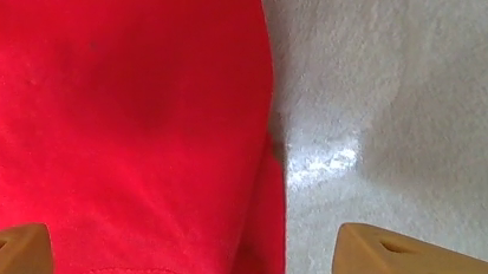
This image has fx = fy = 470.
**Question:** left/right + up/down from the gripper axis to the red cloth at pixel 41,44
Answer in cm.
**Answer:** The gripper should go 4.2 cm left and 2.3 cm up.

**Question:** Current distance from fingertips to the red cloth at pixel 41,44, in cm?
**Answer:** I'd put it at 6.8 cm.

